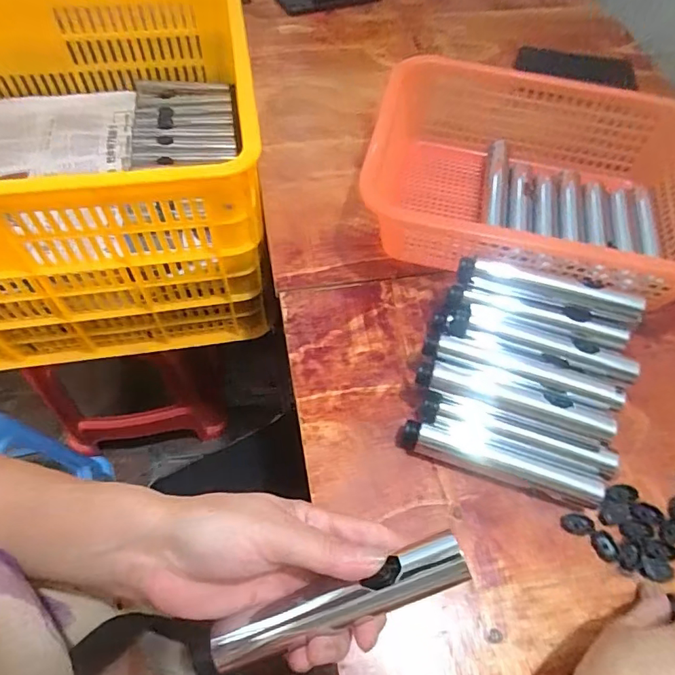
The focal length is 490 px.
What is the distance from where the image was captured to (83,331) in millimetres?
639

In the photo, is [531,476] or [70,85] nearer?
[531,476]

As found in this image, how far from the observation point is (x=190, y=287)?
0.610 meters

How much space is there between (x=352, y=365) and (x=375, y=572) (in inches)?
8.12

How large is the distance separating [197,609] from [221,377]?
91.3 centimetres

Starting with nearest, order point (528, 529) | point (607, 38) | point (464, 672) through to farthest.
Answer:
point (464, 672) → point (528, 529) → point (607, 38)

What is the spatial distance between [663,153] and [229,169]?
45.8 centimetres

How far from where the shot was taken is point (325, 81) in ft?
2.143

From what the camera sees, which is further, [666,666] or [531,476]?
[531,476]

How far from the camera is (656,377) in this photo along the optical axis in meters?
0.434

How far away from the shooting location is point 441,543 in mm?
257

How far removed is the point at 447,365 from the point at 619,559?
18.5cm

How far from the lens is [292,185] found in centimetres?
55.2

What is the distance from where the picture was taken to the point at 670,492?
38.3 cm

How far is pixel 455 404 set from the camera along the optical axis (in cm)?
39.0

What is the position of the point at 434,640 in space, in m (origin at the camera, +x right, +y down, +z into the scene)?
(0.065, 0.202, 0.325)

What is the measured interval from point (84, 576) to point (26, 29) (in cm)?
72.5

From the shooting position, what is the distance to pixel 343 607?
10.01 inches

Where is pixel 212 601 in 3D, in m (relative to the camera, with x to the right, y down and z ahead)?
(-0.066, 0.139, 0.257)

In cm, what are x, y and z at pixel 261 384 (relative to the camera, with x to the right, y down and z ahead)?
(-18.0, 11.0, 115.0)

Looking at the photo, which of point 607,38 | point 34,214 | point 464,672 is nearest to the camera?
point 464,672

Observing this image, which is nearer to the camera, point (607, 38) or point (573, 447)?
point (573, 447)

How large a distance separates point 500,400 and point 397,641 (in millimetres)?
188
